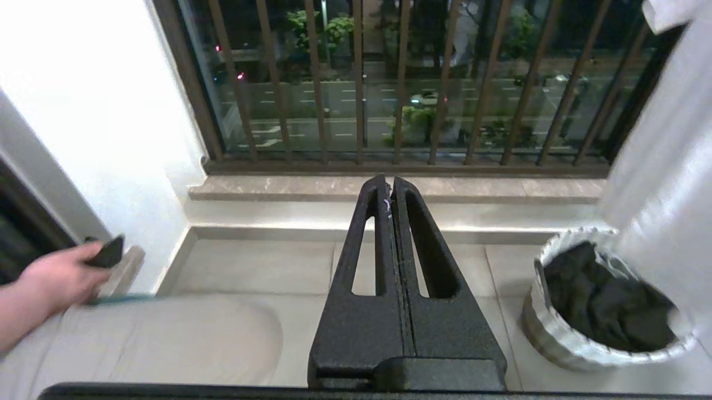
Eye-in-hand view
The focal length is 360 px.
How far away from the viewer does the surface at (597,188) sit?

Approximately 48.2 inches.

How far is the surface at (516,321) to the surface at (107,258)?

Approximately 44.7 inches.

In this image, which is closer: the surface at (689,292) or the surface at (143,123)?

The surface at (689,292).

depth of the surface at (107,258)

Approximately 22.4 inches.

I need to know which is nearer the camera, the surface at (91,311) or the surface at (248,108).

The surface at (91,311).

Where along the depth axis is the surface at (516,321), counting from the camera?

Approximately 46.2 inches.

